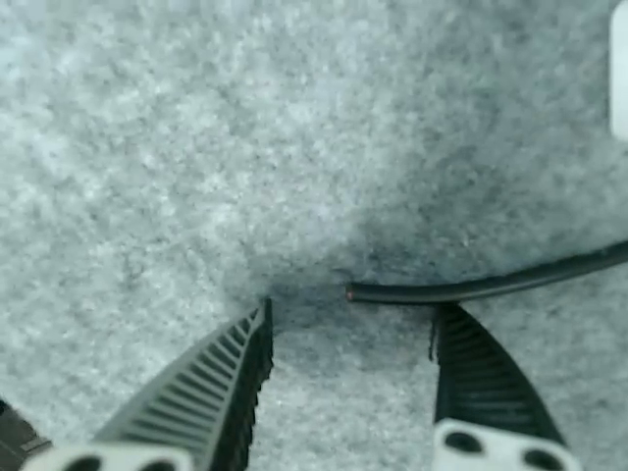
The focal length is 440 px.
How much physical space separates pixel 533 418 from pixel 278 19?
0.110 metres

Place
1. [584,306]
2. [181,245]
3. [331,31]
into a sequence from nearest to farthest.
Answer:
1. [331,31]
2. [181,245]
3. [584,306]

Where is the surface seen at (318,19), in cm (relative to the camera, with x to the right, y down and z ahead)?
(0.2, -5.8, 11.9)

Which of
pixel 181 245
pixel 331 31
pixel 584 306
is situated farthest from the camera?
pixel 584 306

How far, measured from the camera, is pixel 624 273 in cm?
16.3

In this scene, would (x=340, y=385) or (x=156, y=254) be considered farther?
(x=340, y=385)

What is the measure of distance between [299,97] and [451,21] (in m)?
0.045

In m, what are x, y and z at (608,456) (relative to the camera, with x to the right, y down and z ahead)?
(0.145, 0.108, 0.215)

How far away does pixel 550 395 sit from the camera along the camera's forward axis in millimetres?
192

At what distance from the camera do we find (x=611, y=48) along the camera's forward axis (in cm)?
11.6

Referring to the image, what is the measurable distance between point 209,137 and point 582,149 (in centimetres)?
11.4

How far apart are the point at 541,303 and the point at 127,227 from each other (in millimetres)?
151

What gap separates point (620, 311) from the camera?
0.172 meters

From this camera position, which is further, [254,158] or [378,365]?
[378,365]

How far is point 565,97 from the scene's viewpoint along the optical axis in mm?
129

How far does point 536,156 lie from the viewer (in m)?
0.138

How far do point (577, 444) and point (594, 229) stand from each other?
0.390ft

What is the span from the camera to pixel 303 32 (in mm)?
120

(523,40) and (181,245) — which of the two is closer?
(523,40)

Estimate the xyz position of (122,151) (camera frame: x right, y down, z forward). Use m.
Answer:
(-0.057, -0.026, 0.134)

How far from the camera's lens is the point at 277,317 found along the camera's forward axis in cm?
16.4

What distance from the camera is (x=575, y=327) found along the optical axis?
17.5cm

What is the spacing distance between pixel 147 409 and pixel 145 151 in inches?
3.09
